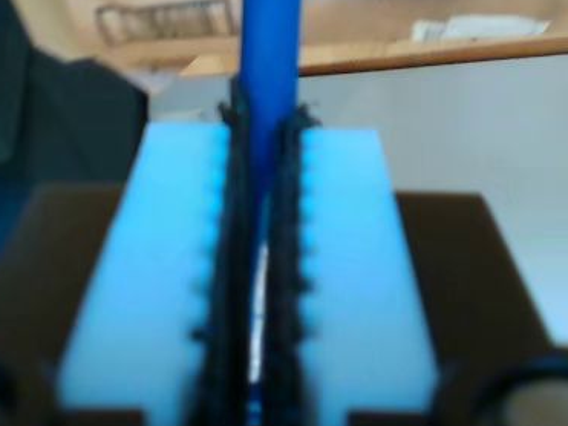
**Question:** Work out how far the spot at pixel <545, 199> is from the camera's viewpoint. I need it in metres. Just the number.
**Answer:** 1.980

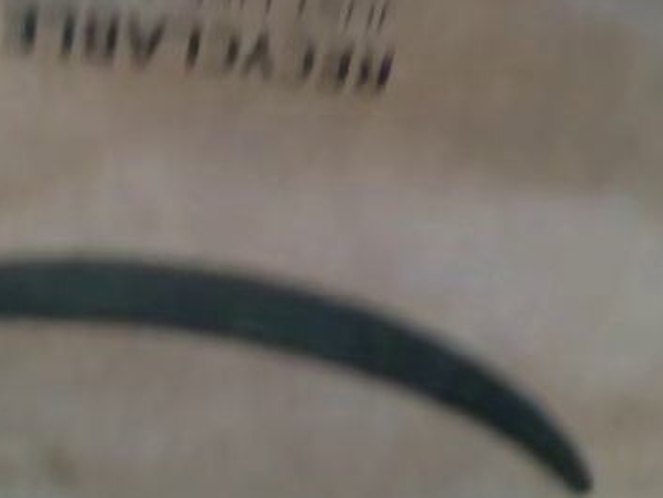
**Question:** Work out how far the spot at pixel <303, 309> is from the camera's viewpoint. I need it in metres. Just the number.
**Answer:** 0.300

